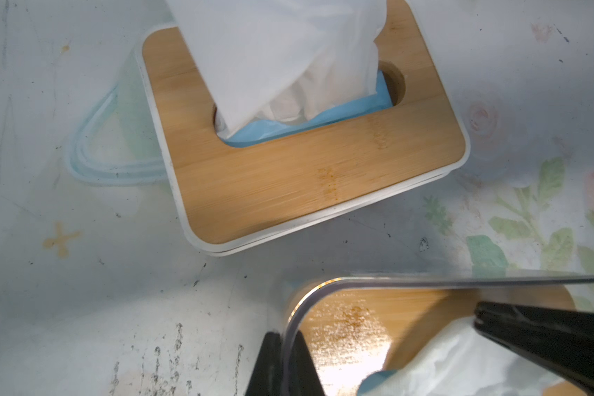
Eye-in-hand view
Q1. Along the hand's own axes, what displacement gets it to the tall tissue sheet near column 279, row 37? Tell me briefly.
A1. 0.1 inches left, 3.8 inches up and 0.4 inches forward, gripper frame.

